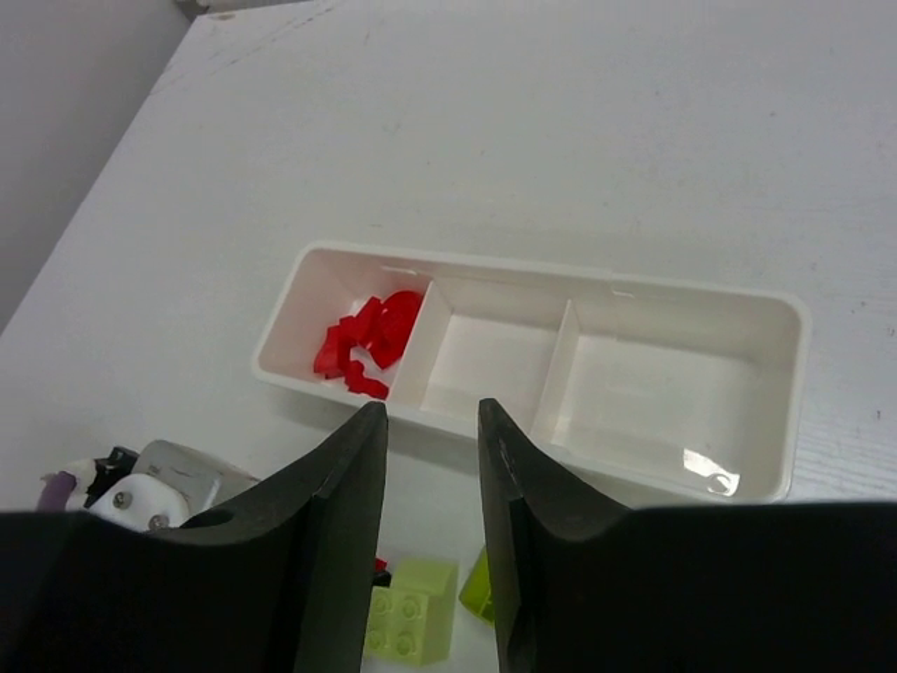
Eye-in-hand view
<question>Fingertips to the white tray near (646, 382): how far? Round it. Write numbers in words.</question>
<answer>eight inches</answer>
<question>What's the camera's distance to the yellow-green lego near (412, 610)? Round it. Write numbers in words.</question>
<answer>eleven inches</answer>
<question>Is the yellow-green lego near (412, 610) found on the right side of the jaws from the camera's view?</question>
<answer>nope</answer>
